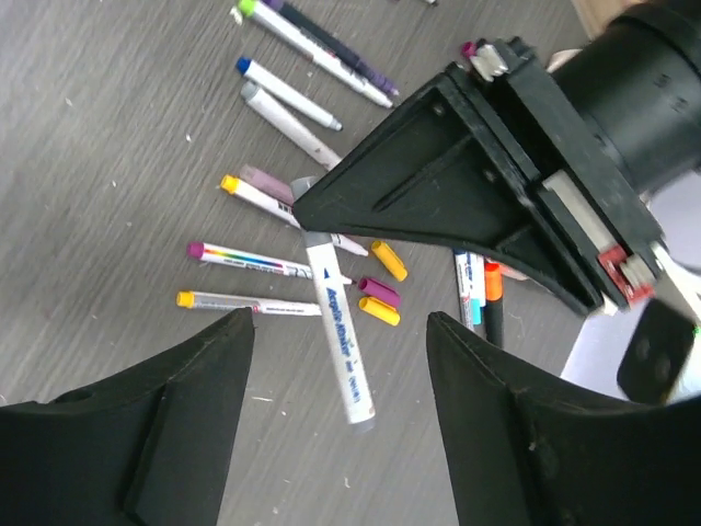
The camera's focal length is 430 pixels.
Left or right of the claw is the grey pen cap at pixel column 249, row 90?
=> left
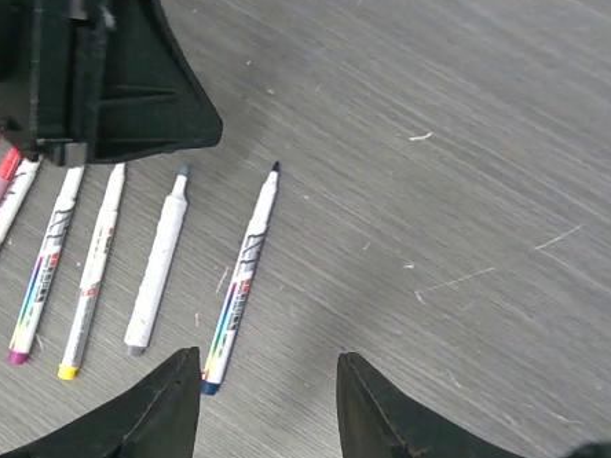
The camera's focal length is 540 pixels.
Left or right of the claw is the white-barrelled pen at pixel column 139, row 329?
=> left
